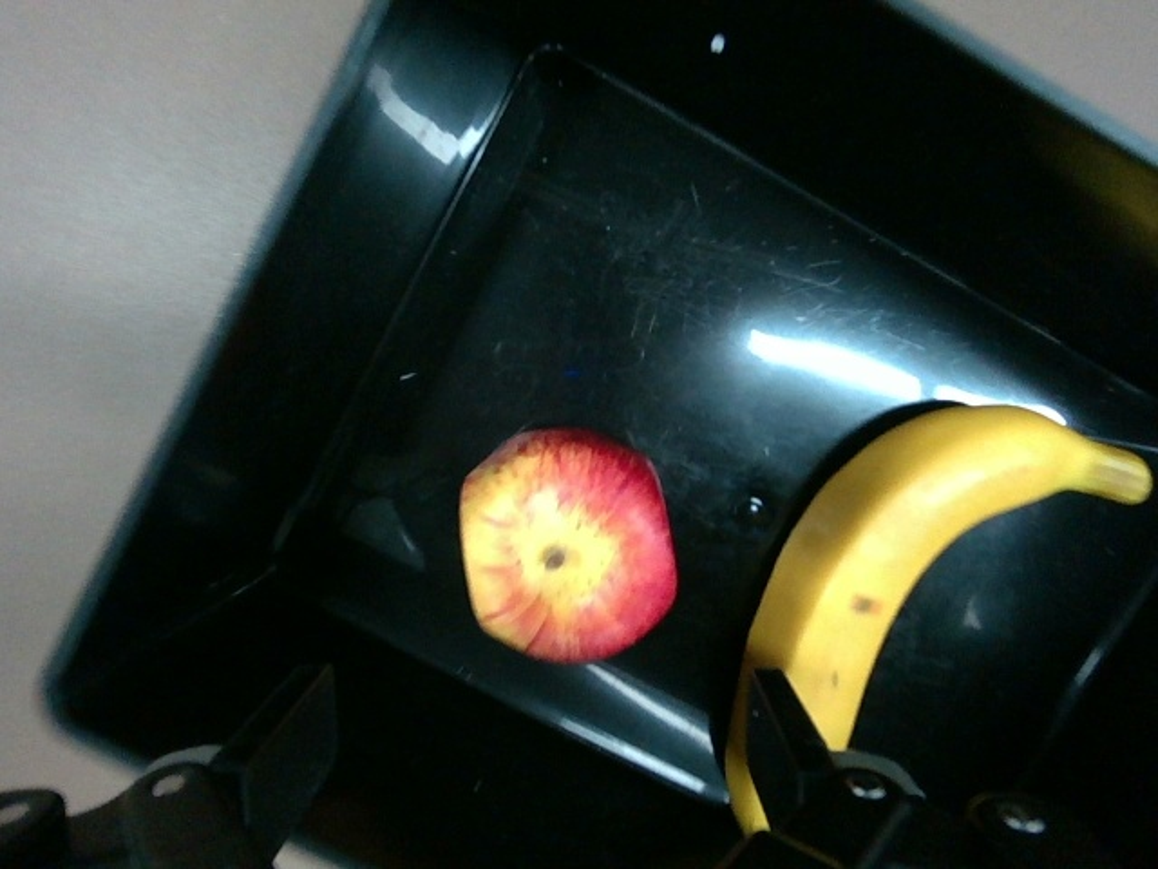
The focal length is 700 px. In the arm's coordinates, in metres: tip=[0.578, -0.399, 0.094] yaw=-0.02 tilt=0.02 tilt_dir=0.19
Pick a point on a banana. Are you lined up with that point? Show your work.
Banana: at (887, 544)
Going straight down, the gripper lands at: (546, 648)
Error right in the picture ≈ 0.110 m
Error up in the picture ≈ 0.022 m
Picture right, in the arm's axes = (cos(yaw), sin(yaw)) = (cos(-0.02), sin(-0.02)) = (1.000, -0.020)
Picture up, in the arm's axes = (-sin(yaw), cos(yaw)) = (0.020, 1.000)
Move = error right × picture right + error up × picture up = 0.110 × (1.000, -0.020) + 0.022 × (0.020, 1.000) = (0.110, 0.020) m
Goal = tip + move = (0.578, -0.399) + (0.110, 0.020) = (0.688, -0.379) m
Distance to move = √(0.110² + 0.020²) = 0.112 m
Lined up (within 0.02 m)? 0.112 ≥ 0.02, so no
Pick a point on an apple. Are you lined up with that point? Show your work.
Apple: at (567, 567)
Going straight down, the gripper lands at: (546, 648)
Error right in the picture ≈ 0.007 m
Error up in the picture ≈ 0.023 m
Picture right, in the arm's axes = (cos(yaw), sin(yaw)) = (cos(-0.02), sin(-0.02)) = (1.000, -0.020)
Picture up, in the arm's axes = (-sin(yaw), cos(yaw)) = (0.020, 1.000)
Move = error right × picture right + error up × picture up = 0.007 × (1.000, -0.020) + 0.023 × (0.020, 1.000) = (0.007, 0.023) m
Goal = tip + move = (0.578, -0.399) + (0.007, 0.023) = (0.585, -0.376) m
Distance to move = √(0.007² + 0.023²) = 0.024 m
Lined up (within 0.02 m)? 0.024 ≥ 0.02, so no
